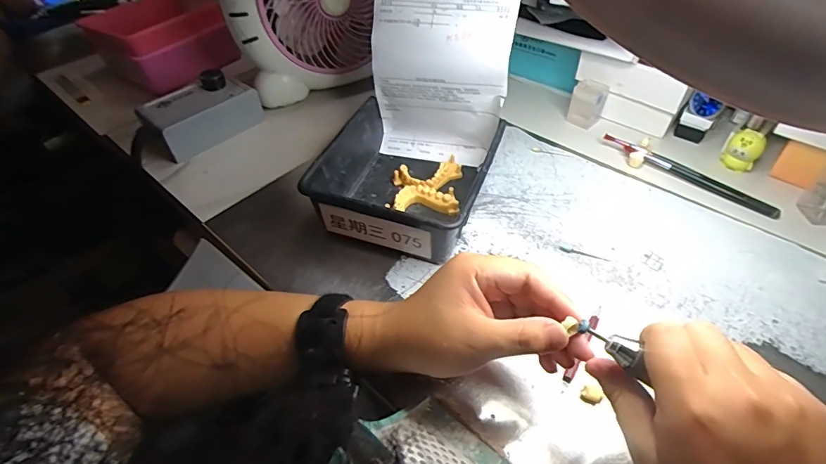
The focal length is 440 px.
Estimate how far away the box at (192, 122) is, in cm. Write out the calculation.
Edges: (148, 142), (252, 87)
Physical span ≈ 15.2 cm
Apparent span = √((252 - 148)² + (142 - 87)²) = 118 px
Distance from the camera = focal length · physical span / apparent span = 440 · 15.2 / 118 = 56.7 cm
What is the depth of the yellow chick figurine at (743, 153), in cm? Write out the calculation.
Edges: (756, 131), (730, 169)
Physical span ≈ 5.3 cm
Apparent span = √((756 - 730)² + (169 - 131)²) = 46 px
Distance from the camera = focal length · physical span / apparent span = 440 · 5.3 / 46 = 50.7 cm
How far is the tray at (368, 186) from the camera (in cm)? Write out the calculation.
Edges: (311, 163), (470, 212)
Physical span ≈ 17.7 cm
Apparent span = √((470 - 311)² + (212 - 163)²) = 166 px
Distance from the camera = focal length · physical span / apparent span = 440 · 17.7 / 166 = 46.9 cm
